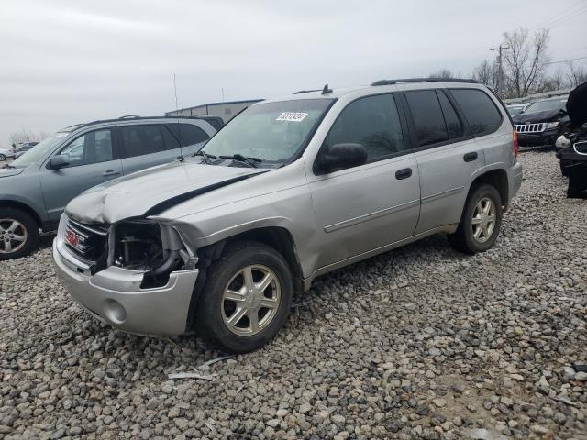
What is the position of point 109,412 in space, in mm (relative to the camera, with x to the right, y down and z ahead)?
(-1123, 1173, 2721)

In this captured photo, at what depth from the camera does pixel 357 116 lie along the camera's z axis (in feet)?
12.7

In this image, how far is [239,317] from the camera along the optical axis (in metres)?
3.11

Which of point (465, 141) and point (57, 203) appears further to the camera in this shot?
point (57, 203)

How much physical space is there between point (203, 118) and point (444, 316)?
5812 millimetres

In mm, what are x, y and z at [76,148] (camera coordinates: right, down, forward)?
(-3251, -1065, 6680)

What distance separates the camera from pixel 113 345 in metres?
3.45

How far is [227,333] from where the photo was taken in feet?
10.00

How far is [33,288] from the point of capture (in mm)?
4797

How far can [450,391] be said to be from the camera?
2.72m

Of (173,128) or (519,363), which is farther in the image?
(173,128)

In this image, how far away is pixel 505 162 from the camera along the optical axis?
16.3ft

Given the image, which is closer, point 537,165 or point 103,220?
point 103,220

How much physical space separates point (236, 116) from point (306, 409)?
3067 mm

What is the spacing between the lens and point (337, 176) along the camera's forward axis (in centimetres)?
356

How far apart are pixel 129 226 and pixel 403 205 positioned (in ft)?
7.61

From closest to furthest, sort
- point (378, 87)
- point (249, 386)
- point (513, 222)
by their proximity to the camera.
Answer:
1. point (249, 386)
2. point (378, 87)
3. point (513, 222)

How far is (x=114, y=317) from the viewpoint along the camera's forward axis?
2934 millimetres

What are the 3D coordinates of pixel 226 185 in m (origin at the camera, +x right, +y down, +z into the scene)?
(-0.47, -0.24, 3.13)

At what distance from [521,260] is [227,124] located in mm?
3397

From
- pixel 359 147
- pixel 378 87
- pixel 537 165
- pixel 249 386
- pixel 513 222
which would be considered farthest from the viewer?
pixel 537 165

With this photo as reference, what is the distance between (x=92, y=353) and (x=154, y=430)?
1.11 meters

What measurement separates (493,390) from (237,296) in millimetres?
1721
